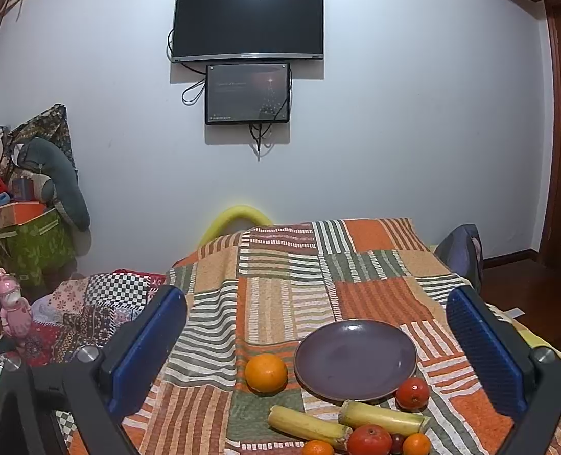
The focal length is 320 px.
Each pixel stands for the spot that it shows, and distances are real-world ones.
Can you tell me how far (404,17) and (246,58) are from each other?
0.904 meters

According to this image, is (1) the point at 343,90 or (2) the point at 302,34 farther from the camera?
(1) the point at 343,90

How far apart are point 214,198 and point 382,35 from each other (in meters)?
1.230

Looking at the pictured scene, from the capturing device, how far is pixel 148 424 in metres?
0.351

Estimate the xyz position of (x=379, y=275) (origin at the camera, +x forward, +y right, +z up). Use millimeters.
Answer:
(729, 236, -119)

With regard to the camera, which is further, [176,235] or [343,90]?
[176,235]

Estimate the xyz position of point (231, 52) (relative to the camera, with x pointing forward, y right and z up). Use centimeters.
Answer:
(127.3, -24.7, 79.6)

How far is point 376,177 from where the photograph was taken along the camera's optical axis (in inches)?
62.75

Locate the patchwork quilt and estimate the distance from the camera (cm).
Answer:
(358,277), 72.6 cm

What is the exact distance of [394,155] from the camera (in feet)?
5.134

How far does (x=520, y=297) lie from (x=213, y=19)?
231.8cm

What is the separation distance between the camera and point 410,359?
1.407 feet

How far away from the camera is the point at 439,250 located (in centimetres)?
161.3

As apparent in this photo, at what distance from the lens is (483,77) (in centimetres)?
146.0

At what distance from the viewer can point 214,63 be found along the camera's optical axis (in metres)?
1.294

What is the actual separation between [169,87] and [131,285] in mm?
963

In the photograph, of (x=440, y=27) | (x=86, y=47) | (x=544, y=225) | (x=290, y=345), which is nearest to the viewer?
(x=290, y=345)

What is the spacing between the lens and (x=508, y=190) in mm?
1709
